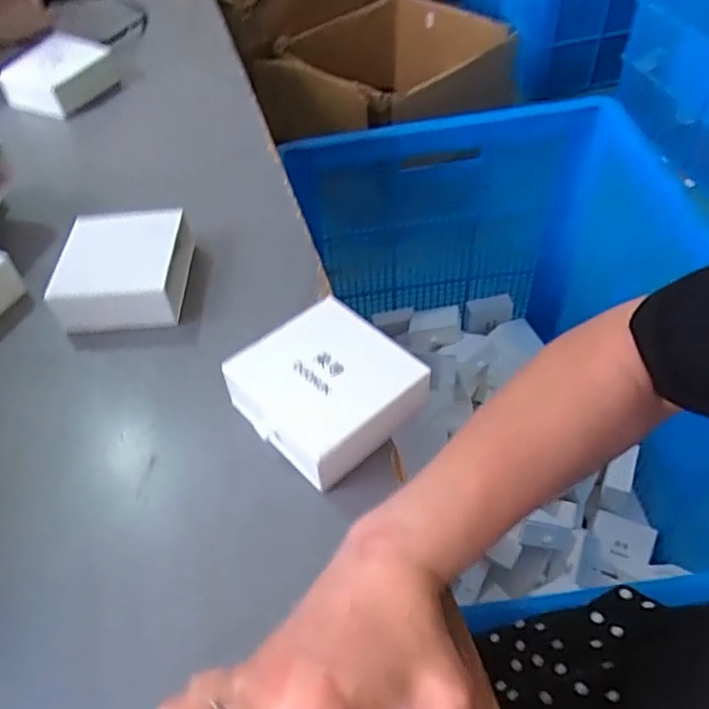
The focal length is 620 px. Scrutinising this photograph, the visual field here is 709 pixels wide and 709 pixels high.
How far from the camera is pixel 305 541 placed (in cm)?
35.0

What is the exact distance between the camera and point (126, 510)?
367 mm

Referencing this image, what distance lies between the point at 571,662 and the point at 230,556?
9.87 inches

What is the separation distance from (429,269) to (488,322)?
19.7 cm

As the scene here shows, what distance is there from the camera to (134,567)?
0.347 metres

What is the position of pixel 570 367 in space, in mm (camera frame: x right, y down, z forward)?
(114, 8, 339)

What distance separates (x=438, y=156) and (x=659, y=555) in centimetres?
75.0

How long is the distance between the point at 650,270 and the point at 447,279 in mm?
467

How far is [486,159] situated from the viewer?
1121mm

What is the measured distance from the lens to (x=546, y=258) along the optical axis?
1349 millimetres

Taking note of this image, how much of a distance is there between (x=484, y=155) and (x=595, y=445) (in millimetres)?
878

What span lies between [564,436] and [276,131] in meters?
1.660

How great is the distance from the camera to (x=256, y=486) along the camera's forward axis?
364mm

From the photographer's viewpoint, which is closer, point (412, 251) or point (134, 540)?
point (134, 540)

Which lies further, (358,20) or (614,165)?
(358,20)

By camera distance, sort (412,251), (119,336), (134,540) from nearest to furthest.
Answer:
(134,540)
(119,336)
(412,251)

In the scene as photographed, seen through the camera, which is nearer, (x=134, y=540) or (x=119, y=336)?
(x=134, y=540)

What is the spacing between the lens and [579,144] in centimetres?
115.4

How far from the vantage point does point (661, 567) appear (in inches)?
39.52

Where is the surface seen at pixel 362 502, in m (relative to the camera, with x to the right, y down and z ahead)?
(0.004, 0.086, 0.359)

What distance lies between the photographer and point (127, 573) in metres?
0.345

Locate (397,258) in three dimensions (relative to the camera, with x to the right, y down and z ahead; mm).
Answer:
(86, -193, 1285)

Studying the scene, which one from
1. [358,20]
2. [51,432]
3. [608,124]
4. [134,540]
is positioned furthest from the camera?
[358,20]
